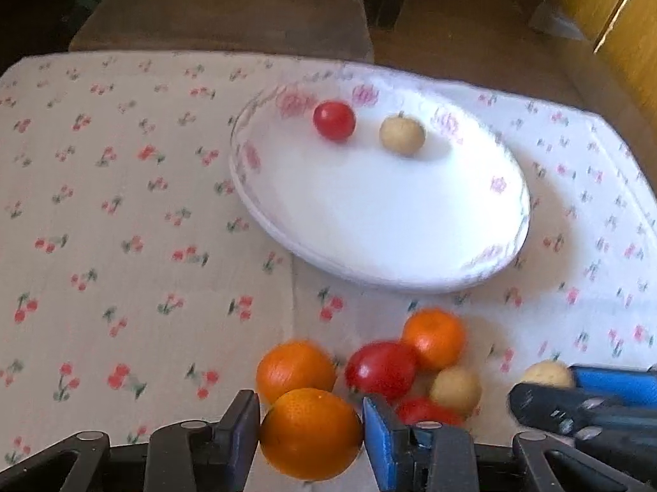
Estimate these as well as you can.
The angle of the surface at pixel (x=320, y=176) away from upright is 87°.
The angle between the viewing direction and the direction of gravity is 40°.
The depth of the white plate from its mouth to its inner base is 3.0 centimetres.
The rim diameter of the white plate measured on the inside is 17.8 centimetres.
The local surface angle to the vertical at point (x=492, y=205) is 44°.
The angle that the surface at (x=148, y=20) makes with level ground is 3°.
